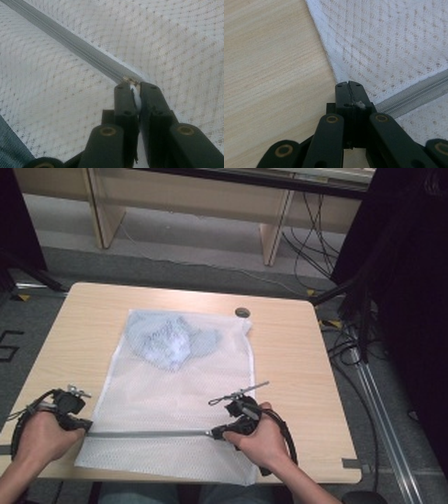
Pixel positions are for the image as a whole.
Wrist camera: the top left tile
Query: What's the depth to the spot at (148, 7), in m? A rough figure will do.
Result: 0.18 m.
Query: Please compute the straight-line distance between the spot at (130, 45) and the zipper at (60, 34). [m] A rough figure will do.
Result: 0.07 m.
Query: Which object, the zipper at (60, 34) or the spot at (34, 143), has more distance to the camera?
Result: The zipper at (60, 34).
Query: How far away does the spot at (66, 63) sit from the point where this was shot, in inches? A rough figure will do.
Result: 7 in.
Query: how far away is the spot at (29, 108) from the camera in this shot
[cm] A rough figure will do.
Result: 18 cm.
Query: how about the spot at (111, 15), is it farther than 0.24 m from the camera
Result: No.
